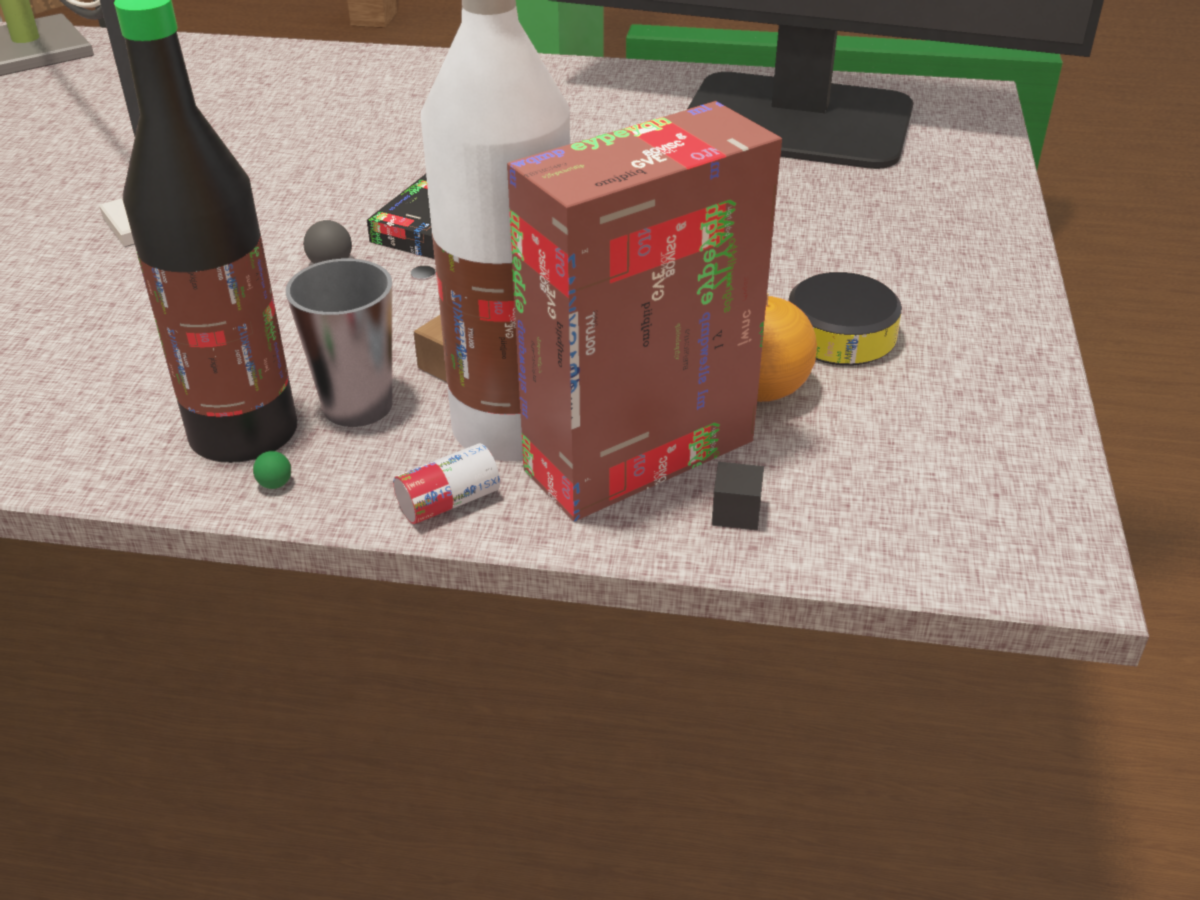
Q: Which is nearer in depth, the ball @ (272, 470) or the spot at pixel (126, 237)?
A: ball @ (272, 470)
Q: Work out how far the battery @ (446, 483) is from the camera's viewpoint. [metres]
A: 0.79
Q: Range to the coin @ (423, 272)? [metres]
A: 1.04
